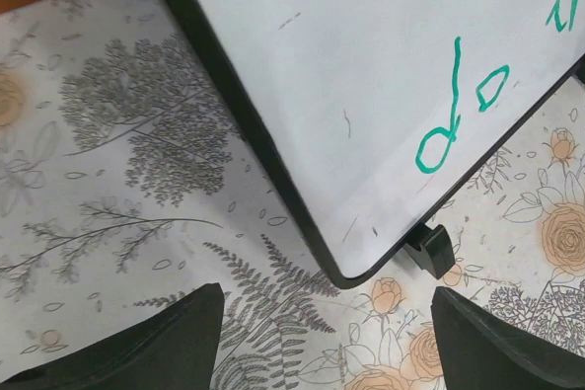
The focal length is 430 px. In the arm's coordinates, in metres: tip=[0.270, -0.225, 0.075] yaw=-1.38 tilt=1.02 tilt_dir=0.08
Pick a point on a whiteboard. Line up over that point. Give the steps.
Whiteboard: pixel (390, 83)
Where the gripper would land: (307, 296)
Error right in the image ≈ 0.012 m
Error up in the image ≈ 0.063 m
Image right, in the arm's axes = (cos(yaw), sin(yaw)) = (cos(-1.38), sin(-1.38)) = (0.190, -0.982)
Image up, in the arm's axes = (-sin(yaw), cos(yaw)) = (0.982, 0.190)
Move = error right · image right + error up · image up = 0.012 · (0.190, -0.982) + 0.063 · (0.982, 0.190) = (0.064, 0.000) m
New position = tip + move = (0.270, -0.225) + (0.064, 0.000) = (0.334, -0.225) m
Length of the move = √(0.064² + 0.000²) = 0.064 m
Lined up to begin with (within 0.02 m)? 0.064 ≥ 0.02, so no
